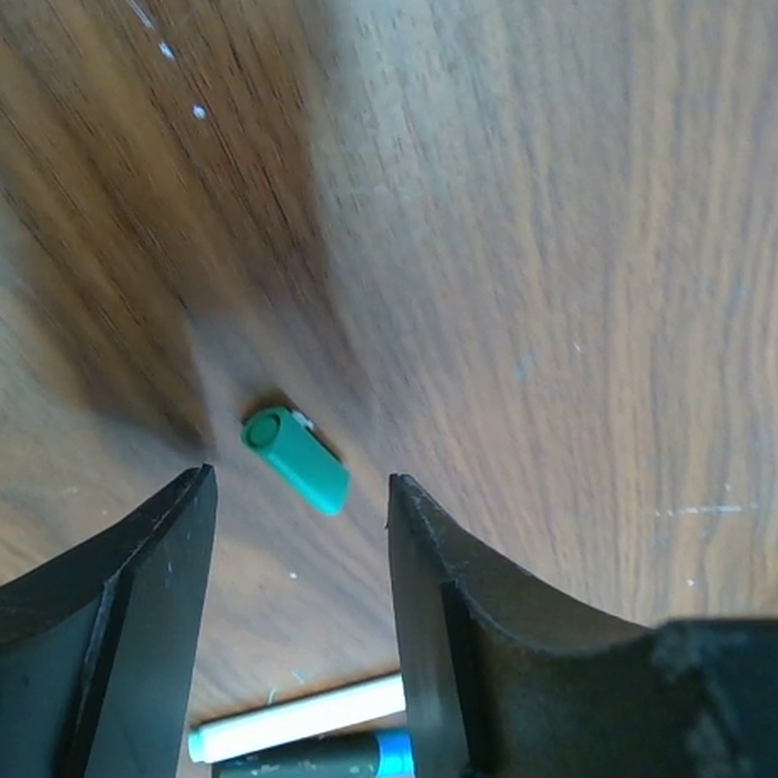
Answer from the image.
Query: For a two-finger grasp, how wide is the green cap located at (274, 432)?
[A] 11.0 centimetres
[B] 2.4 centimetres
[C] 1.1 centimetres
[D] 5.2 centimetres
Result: C
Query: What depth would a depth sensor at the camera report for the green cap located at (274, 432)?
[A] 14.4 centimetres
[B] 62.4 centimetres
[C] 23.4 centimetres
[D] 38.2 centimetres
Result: A
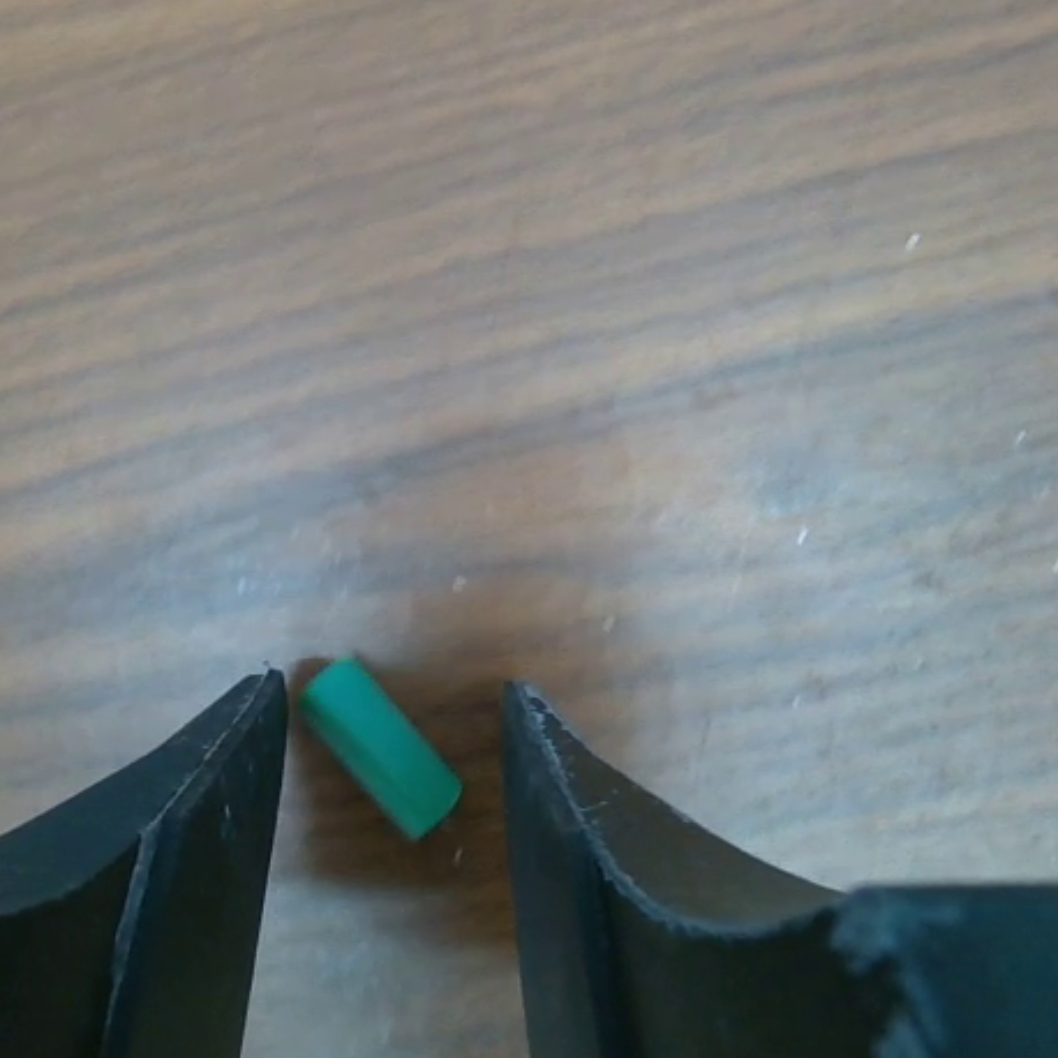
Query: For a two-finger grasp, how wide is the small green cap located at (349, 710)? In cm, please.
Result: 1.2 centimetres
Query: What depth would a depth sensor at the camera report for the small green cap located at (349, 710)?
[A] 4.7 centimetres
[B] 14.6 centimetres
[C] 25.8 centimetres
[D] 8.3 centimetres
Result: B
